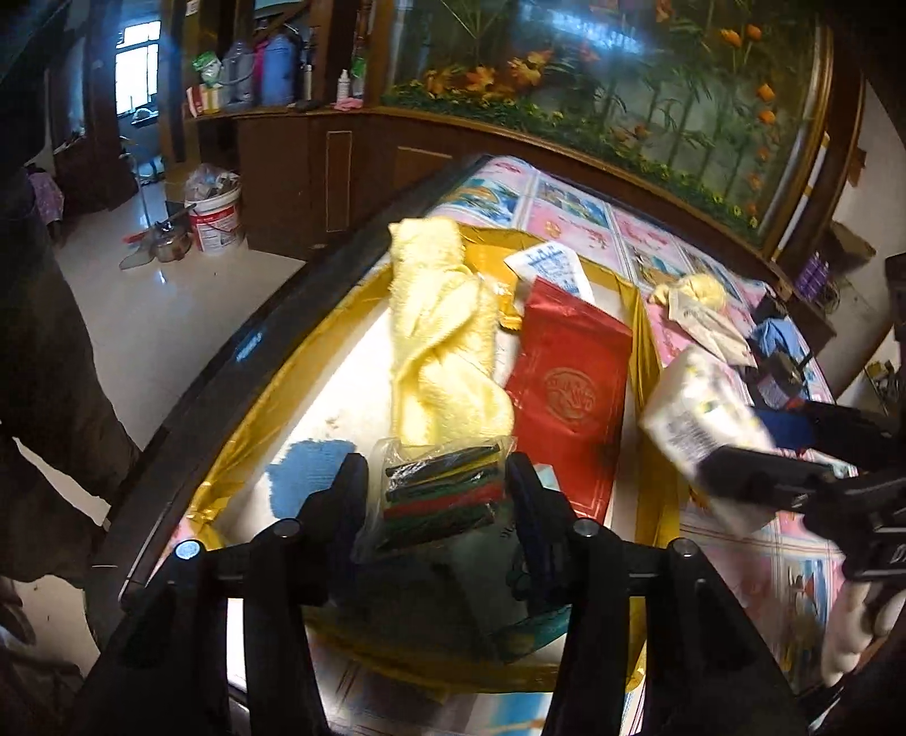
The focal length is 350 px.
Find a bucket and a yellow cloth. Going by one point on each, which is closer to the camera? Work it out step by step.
Bucket: pixel (215, 215), depth ≈ 128.2 cm
Yellow cloth: pixel (448, 397), depth ≈ 15.0 cm
Compare the depths: 15.0 < 128.2
Closer: yellow cloth
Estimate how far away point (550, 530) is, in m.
0.076
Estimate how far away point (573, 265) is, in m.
0.253
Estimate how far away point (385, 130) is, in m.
1.104
